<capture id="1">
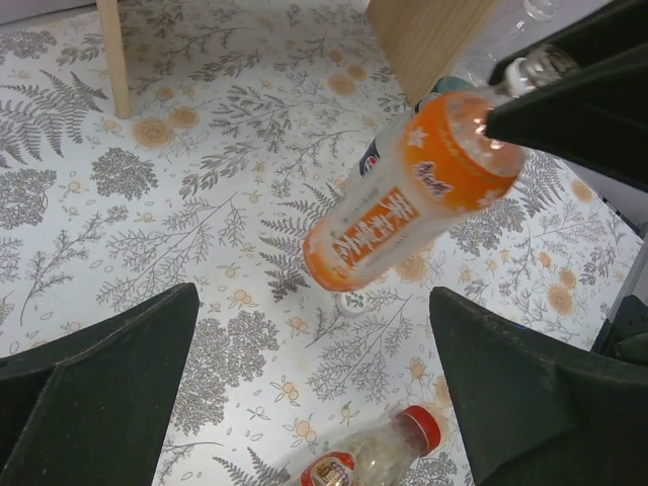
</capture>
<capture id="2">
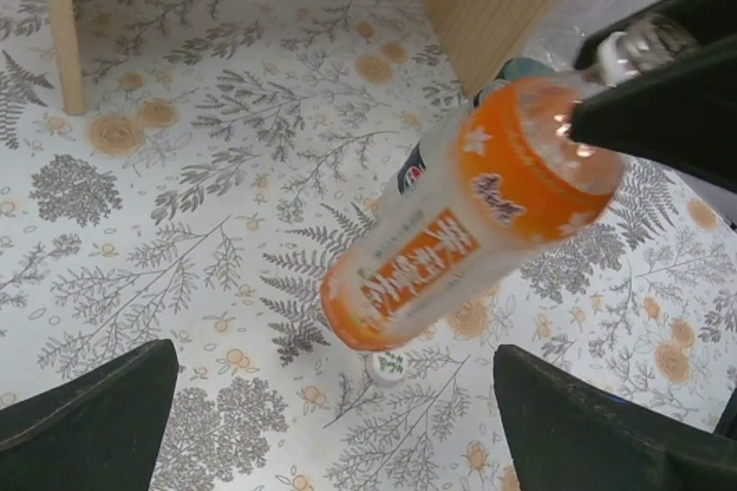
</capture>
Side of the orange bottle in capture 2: right.
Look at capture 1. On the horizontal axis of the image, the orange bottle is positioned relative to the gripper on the right.
